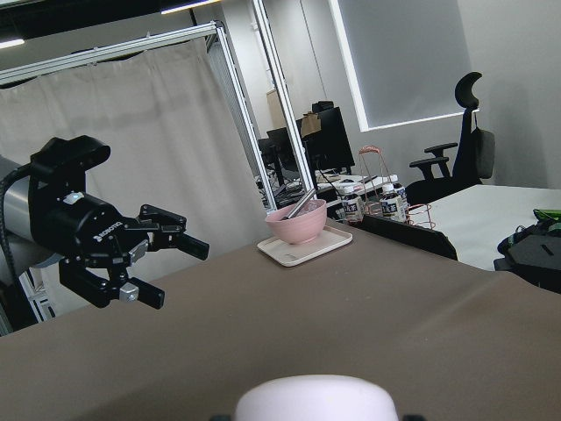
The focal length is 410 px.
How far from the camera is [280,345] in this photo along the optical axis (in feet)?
2.342

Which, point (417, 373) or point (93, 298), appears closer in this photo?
point (93, 298)

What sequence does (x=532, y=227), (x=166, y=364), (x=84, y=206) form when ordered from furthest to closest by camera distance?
(x=532, y=227), (x=166, y=364), (x=84, y=206)

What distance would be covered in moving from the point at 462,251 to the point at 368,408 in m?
1.080

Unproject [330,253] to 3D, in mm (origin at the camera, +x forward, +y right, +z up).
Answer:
(1097, 131, -119)

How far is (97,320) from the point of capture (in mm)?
1123

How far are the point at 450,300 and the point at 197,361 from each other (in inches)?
18.17

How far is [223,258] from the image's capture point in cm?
136.4

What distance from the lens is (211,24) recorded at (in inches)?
76.49

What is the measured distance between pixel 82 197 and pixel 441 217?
123.3 cm

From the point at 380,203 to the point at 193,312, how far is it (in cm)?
59.6

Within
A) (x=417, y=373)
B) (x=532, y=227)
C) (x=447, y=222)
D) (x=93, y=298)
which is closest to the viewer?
(x=93, y=298)

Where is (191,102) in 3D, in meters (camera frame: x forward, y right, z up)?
(1.960, -0.435, 0.517)

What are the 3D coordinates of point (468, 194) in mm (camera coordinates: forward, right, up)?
(1578, 728, 58)

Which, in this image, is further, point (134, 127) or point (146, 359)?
point (134, 127)

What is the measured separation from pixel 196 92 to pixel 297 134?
29.74 inches

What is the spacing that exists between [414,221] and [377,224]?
0.181 meters

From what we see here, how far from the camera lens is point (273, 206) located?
2115 millimetres

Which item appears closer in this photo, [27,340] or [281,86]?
[27,340]

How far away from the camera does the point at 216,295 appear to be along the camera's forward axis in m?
1.042

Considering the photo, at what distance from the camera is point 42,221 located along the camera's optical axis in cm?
43.3

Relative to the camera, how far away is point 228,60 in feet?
6.593

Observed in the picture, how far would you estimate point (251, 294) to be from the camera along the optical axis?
98.0cm
